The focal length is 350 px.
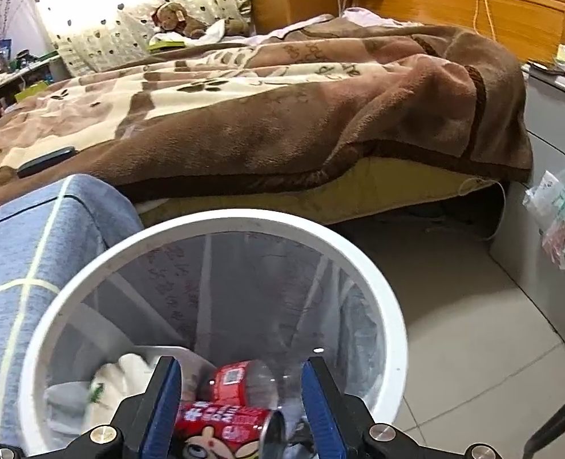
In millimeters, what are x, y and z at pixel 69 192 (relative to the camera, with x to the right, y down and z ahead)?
(-254, -54, 370)

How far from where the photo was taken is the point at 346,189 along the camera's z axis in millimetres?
660

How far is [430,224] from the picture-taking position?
1046 millimetres

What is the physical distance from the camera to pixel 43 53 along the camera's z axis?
1878mm

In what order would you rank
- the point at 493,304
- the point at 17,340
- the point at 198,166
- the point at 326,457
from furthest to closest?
the point at 493,304, the point at 198,166, the point at 17,340, the point at 326,457

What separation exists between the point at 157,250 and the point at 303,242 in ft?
0.387

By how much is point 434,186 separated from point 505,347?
0.410m

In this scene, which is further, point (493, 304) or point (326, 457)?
point (493, 304)

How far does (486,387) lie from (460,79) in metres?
0.647

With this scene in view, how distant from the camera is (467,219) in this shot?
101.1cm

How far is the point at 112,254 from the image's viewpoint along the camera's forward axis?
0.829 feet

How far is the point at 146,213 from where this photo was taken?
1.920 ft

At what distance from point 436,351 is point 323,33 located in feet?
4.246

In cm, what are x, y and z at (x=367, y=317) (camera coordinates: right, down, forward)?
(5.4, 5.4, 21.2)

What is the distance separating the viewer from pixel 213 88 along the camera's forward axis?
823mm

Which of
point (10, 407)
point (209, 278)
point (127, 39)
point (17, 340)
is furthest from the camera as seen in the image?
point (127, 39)

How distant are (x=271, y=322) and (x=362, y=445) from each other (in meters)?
0.231

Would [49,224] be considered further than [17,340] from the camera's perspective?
Yes

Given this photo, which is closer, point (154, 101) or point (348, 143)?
point (348, 143)

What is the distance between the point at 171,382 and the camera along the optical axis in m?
0.096

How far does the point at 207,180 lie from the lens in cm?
59.2

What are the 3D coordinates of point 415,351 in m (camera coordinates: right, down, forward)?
(0.299, 0.255, 0.701)

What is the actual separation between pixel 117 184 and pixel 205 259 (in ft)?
1.140
